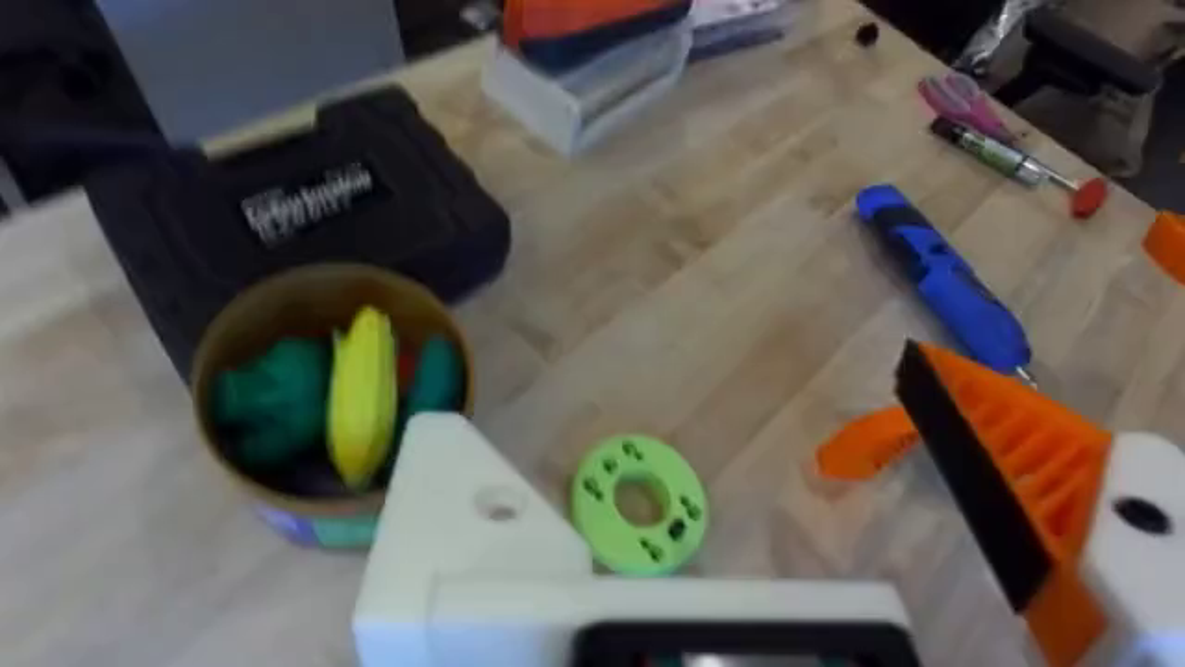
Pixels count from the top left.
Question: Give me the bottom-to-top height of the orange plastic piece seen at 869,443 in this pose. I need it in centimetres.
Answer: ~7.5 centimetres

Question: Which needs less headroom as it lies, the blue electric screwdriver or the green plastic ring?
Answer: the green plastic ring

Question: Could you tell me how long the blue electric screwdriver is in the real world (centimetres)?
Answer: ~22.0 centimetres

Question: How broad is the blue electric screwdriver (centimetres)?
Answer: ~4.5 centimetres

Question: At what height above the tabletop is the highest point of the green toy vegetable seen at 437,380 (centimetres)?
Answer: ~9.5 centimetres

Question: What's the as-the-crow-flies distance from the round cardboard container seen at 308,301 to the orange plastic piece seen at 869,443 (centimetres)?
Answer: ~36.2 centimetres

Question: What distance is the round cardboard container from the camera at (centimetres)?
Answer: ~37.8 centimetres

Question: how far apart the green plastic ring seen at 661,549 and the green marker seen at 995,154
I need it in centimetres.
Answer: ~61.1 centimetres

